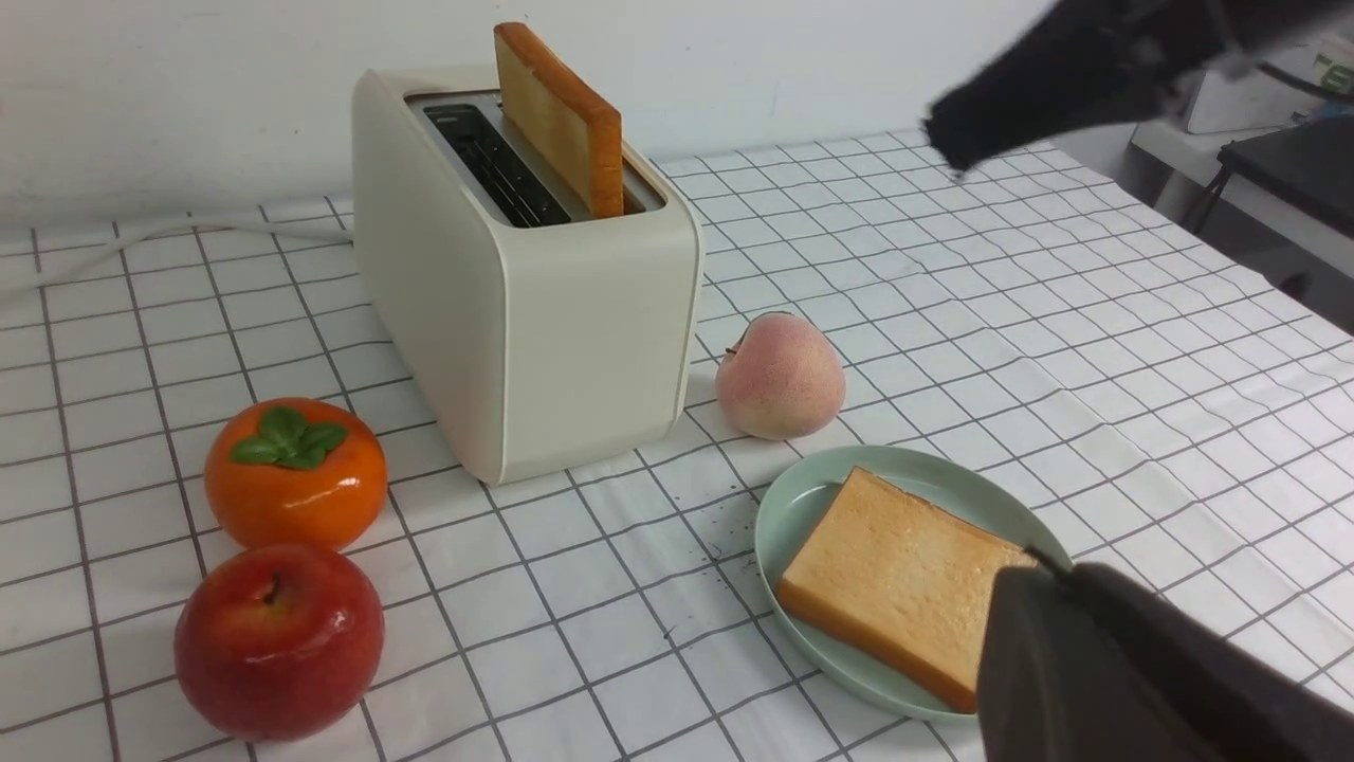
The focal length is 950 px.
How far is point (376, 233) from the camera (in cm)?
57.4
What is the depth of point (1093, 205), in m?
0.984
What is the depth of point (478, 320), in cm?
46.0
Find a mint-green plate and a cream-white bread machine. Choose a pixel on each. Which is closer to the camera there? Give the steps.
Mint-green plate: at (801, 493), depth ≈ 57.8 cm
Cream-white bread machine: at (529, 241), depth ≈ 44.1 cm
Depths: 44.1 < 57.8
Answer: cream-white bread machine
